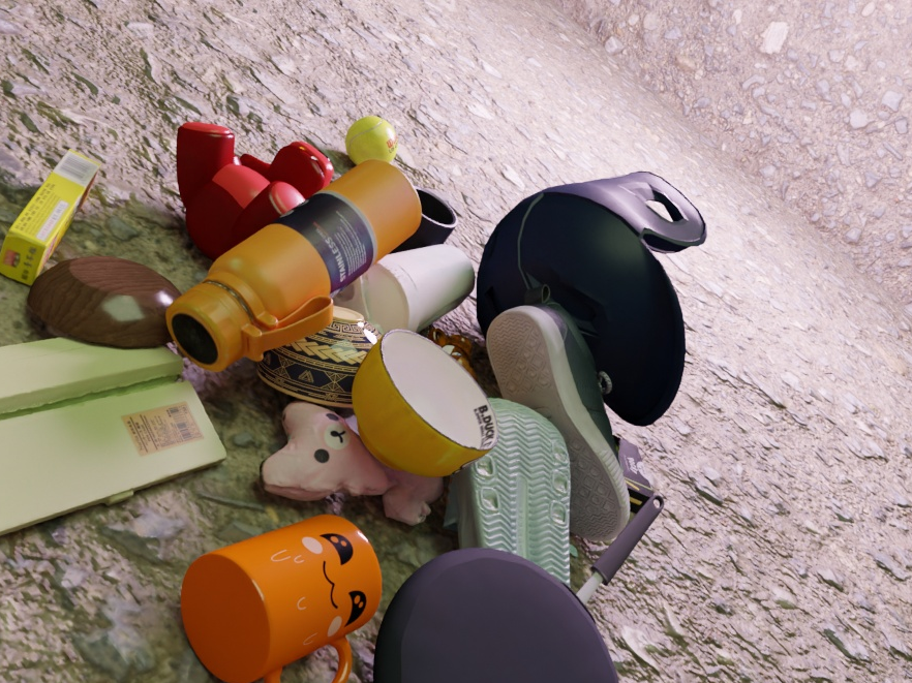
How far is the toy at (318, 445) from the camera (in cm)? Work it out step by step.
Edges: (260, 474), (386, 475)
True size parallel to the image plane ≈ 9.5 cm
Apparent size = sqrt((386 - 260)^2 + (475 - 474)^2) = 126 px
Focal length ≈ 950 px
Depth = focal length * true size / apparent size = 950 * 9.5 / 126 = 71.6 cm
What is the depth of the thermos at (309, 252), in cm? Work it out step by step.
Edges: (179, 349), (417, 194)
True size parallel to the image plane ≈ 22.2 cm
Apparent size = sqrt((417 - 179)^2 + (349 - 194)^2) = 284 px
Depth = focal length * true size / apparent size = 950 * 22.2 / 284 = 74.3 cm
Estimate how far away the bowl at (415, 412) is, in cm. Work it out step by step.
Edges: (418, 333), (419, 476)
True size parallel to the image plane ≈ 10.7 cm
Apparent size = sqrt((419 - 418)^2 + (476 - 333)^2) = 143 px
Depth = focal length * true size / apparent size = 950 * 10.7 / 143 = 71.1 cm
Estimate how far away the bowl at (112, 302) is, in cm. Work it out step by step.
Edges: (27, 295), (166, 321)
True size parallel to the image plane ≈ 10.5 cm
Apparent size = sqrt((166 - 27)^2 + (321 - 295)^2) = 141 px
Depth = focal length * true size / apparent size = 950 * 10.5 / 141 = 70.7 cm
